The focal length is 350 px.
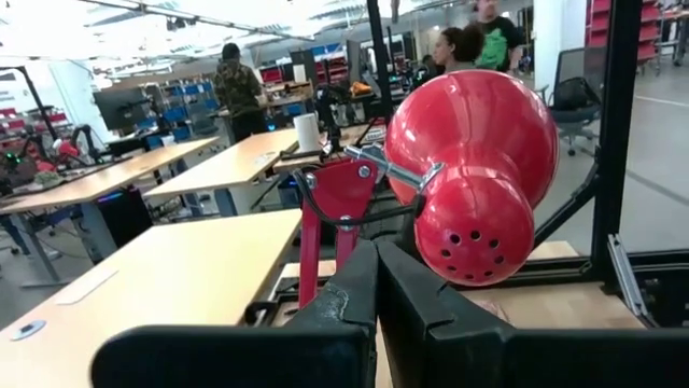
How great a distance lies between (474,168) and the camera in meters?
0.17

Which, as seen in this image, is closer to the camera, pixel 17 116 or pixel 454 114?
pixel 454 114

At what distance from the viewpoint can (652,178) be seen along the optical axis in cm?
291.8

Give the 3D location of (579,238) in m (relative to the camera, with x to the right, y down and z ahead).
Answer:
(1.544, 0.276, 2.288)

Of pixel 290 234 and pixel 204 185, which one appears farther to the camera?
pixel 204 185

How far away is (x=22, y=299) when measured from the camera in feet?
9.61

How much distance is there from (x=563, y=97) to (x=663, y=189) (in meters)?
1.51

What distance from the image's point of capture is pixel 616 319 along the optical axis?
2.110ft

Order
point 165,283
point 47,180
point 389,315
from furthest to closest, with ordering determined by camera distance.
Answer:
point 47,180, point 165,283, point 389,315

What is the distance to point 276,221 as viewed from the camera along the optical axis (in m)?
1.39

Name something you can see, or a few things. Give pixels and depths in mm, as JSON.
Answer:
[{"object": "shade", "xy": [474, 172], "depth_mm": 171}]

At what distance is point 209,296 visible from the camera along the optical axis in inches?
37.24

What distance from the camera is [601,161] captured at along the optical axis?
653 millimetres

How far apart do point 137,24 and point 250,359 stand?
19.396 ft

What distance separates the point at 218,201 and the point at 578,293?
2.28 m

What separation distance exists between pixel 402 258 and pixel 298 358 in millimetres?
58

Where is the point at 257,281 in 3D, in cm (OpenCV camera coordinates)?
(-24.9, 23.7, 97.6)

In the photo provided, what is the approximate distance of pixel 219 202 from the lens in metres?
2.51
